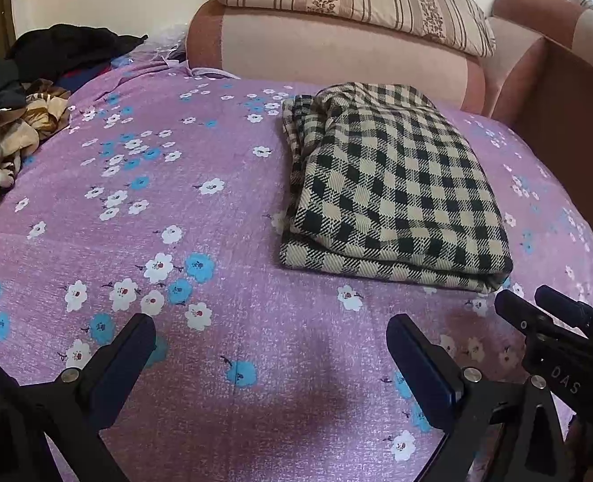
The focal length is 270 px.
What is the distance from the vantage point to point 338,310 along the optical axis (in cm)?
18.4

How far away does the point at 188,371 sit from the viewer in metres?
0.14

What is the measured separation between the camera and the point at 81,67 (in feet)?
1.40

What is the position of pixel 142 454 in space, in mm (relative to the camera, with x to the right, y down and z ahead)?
(-83, 123, 100)

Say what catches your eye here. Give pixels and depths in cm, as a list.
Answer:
- checked garment (394, 189): 22.3 cm
- purple flowered bedspread (229, 215): 23.3 cm

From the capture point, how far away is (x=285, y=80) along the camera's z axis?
545 millimetres

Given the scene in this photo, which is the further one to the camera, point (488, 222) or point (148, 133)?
point (148, 133)

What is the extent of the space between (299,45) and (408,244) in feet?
1.75

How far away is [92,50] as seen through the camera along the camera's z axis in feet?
1.43

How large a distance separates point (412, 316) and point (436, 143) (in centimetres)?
18.3

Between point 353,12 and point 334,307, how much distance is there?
60.3cm

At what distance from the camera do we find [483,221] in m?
0.20

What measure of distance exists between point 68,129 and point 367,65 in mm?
630

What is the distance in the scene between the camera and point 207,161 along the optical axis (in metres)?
0.28

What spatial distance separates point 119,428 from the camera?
107 millimetres

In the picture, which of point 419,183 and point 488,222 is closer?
point 488,222

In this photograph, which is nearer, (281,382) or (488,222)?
(281,382)

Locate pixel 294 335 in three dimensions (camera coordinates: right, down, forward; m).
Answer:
(0.000, 0.060, 0.167)
